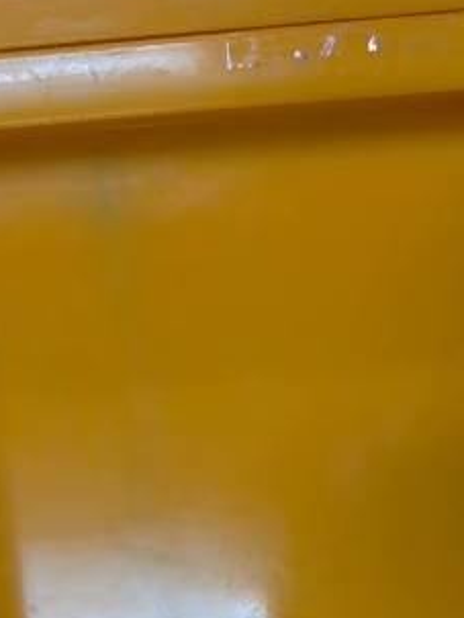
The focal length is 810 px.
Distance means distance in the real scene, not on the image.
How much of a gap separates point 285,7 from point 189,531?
0.578ft

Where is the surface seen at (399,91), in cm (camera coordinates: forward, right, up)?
(16.5, 3.5, 4.5)

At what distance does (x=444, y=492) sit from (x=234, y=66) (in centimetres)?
16.0

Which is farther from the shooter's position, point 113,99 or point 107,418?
point 107,418

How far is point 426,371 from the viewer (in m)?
0.247

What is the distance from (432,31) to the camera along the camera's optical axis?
0.525 feet

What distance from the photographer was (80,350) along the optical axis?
25.7 centimetres

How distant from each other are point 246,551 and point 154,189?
12.5 cm

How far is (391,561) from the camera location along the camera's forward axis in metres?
0.268

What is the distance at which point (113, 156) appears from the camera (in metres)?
0.238

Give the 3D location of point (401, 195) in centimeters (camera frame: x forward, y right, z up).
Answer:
(23.3, 5.0, 3.3)

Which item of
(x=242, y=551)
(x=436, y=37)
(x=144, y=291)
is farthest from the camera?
(x=242, y=551)

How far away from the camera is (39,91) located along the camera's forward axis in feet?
0.562

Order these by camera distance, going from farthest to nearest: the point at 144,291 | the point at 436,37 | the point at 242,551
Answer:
the point at 242,551, the point at 144,291, the point at 436,37

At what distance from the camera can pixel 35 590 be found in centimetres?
28.5

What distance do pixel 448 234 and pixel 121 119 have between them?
108mm

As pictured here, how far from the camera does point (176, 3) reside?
164mm

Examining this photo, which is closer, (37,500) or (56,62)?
(56,62)

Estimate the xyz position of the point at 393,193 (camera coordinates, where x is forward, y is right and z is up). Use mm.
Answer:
(233, 47, 34)

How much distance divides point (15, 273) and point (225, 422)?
8.0 centimetres

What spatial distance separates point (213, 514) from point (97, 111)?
0.148 m

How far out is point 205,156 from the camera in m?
0.235
